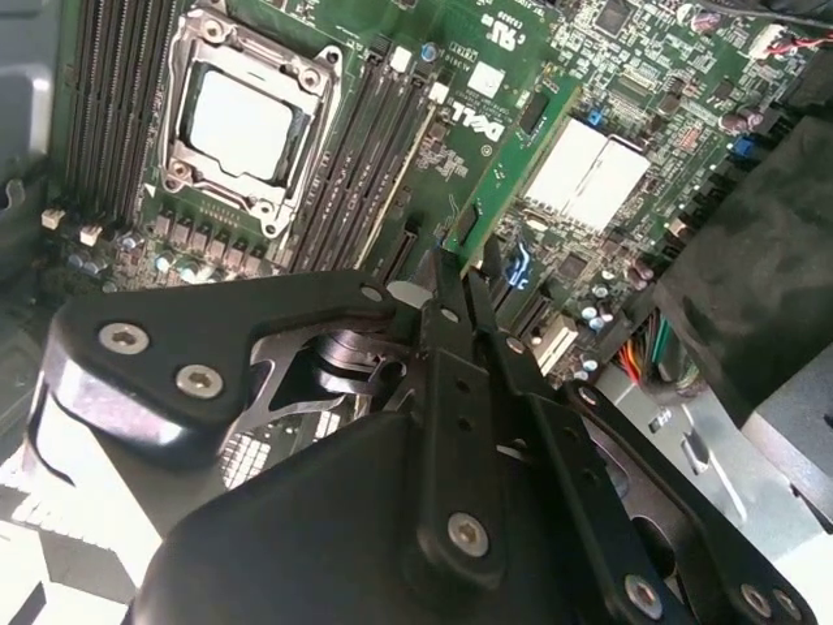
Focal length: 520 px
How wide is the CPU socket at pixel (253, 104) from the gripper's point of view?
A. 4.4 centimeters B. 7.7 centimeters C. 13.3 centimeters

B

